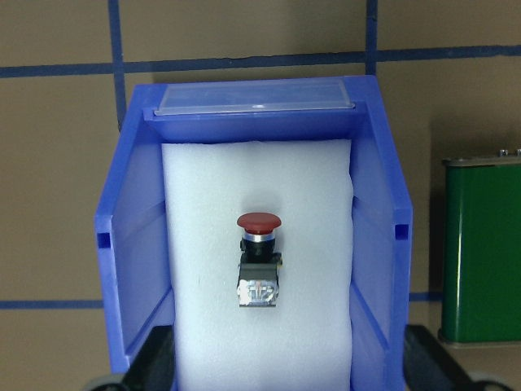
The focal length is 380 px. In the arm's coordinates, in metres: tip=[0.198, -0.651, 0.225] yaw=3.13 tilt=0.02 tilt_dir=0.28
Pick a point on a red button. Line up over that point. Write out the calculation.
Red button: at (257, 223)
Spot straight below the gripper: (282, 234)
Offset right in the picture ≈ -0.021 m
Offset up in the picture ≈ 0.017 m
Picture right, in the arm's axes = (cos(yaw), sin(yaw)) = (cos(3.13), sin(3.13)) = (-1.000, 0.012)
Picture up, in the arm's axes = (-sin(yaw), cos(yaw)) = (-0.012, -1.000)
Move = offset right × picture right + offset up × picture up = -0.021 × (-1.000, 0.012) + 0.017 × (-0.012, -1.000) = (0.021, -0.017) m
Target = tip + move = (0.198, -0.651) + (0.021, -0.017) = (0.219, -0.668) m
Distance to move = √(0.021² + (-0.017)²) = 0.027 m
Already lined up (within 0.02 m)? 0.027 ≥ 0.02, so no
